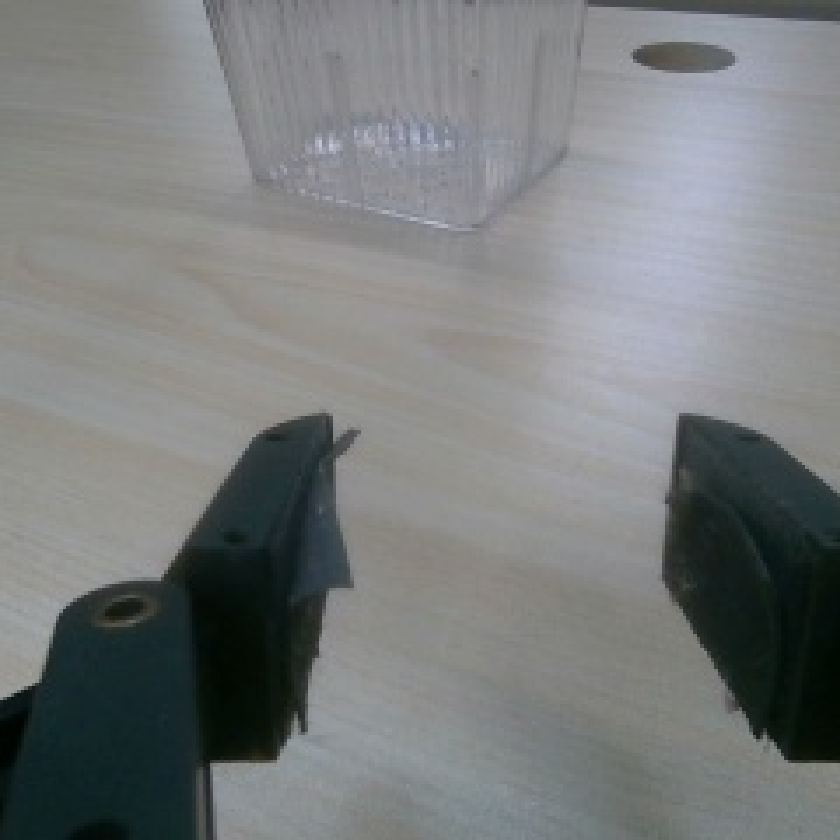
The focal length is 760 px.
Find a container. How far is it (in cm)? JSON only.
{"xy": [400, 96], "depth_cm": 23.0}
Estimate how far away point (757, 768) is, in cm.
12.2
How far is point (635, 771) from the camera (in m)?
0.12
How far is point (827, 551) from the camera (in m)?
0.07
